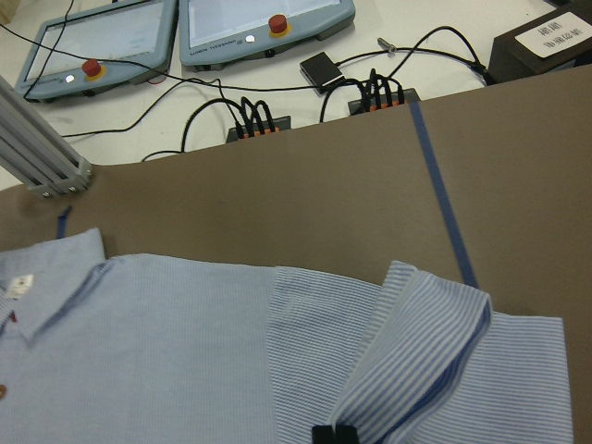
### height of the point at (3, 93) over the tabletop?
About 13.8 cm

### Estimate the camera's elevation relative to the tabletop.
About 34.7 cm

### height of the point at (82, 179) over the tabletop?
About 1.9 cm

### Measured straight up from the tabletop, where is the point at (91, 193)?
About 0.0 cm

